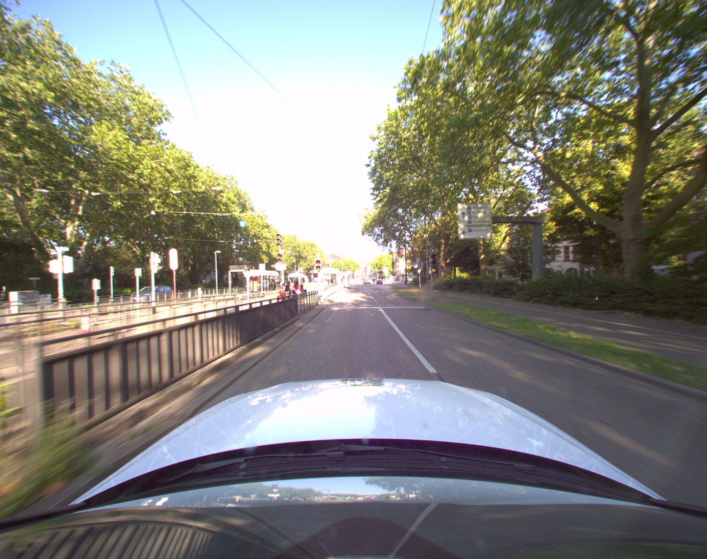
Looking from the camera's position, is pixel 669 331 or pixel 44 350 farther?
pixel 669 331

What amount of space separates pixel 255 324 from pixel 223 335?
5.13 ft

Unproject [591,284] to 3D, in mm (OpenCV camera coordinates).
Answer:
(9363, 244, 10636)

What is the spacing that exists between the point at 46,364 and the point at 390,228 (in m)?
36.1

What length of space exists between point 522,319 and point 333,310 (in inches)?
344

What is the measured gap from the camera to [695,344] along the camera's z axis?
210 inches

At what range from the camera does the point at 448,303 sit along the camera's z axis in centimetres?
1545

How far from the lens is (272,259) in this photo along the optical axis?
222 feet

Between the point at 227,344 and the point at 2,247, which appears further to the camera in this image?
the point at 2,247

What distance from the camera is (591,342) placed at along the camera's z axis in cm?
553

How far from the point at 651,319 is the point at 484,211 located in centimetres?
825

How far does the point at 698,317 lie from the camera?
7.29 metres

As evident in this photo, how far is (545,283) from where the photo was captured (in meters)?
13.1

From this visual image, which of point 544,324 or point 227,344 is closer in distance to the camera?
point 227,344

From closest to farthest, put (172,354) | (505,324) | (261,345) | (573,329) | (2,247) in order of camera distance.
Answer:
(172,354), (261,345), (573,329), (505,324), (2,247)

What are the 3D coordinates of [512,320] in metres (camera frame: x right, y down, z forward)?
(5.20, 1.41, 8.92)

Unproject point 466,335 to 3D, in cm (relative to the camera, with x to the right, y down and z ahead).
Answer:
(304, 159, 745)

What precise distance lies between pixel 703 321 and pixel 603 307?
9.15ft

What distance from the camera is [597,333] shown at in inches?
260

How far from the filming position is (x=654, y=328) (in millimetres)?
6899

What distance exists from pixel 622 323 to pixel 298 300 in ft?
35.6

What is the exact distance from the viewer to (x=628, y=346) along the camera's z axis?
213 inches

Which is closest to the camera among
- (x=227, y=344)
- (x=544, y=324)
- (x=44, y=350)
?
(x=44, y=350)
